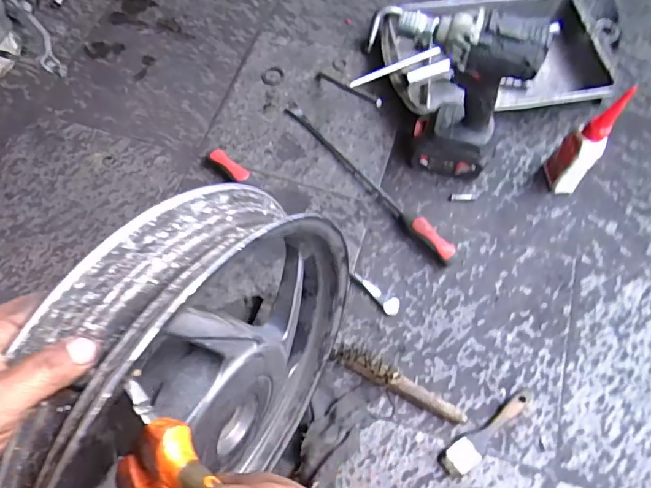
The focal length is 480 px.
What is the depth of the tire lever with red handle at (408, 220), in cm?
73.1
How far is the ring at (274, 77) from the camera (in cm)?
83.5
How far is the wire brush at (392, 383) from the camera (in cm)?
60.7
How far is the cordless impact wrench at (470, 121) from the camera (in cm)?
65.1
